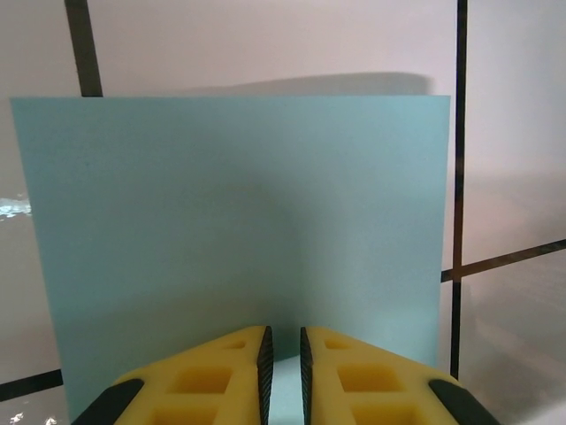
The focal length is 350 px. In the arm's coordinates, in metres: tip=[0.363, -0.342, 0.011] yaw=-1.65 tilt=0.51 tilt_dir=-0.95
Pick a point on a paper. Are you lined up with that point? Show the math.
Paper: at (197, 219)
Going straight down, the gripper lands at: (284, 340)
Offset right in the picture ~ -0.022 m
Offset up in the picture ~ 0.034 m
Picture right, in the arm's axes = (cos(yaw), sin(yaw)) = (cos(-1.65), sin(-1.65)) = (-0.079, -0.997)
Picture up, in the arm's axes = (-sin(yaw), cos(yaw)) = (0.997, -0.079)
Move = offset right * picture right + offset up * picture up = -0.022 * (-0.079, -0.997) + 0.034 * (0.997, -0.079) = (0.036, 0.019) m
New position = tip + move = (0.363, -0.342) + (0.036, 0.019) = (0.399, -0.323) m
Length of the move = sqrt(0.036**2 + 0.019**2) = 0.041 m
Lined up (within 0.02 m)? 0.041 >= 0.02, so no
